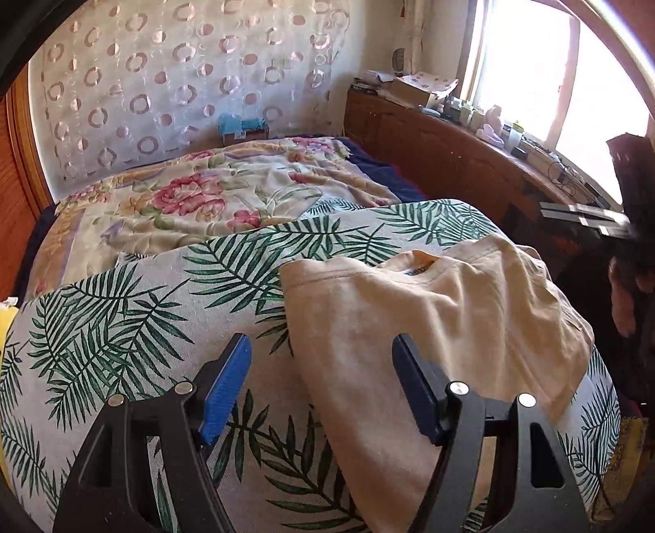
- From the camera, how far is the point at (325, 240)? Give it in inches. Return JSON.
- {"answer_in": 9.3}
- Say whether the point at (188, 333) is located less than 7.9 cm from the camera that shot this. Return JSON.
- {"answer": false}
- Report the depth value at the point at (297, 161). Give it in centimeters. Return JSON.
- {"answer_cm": 95.6}
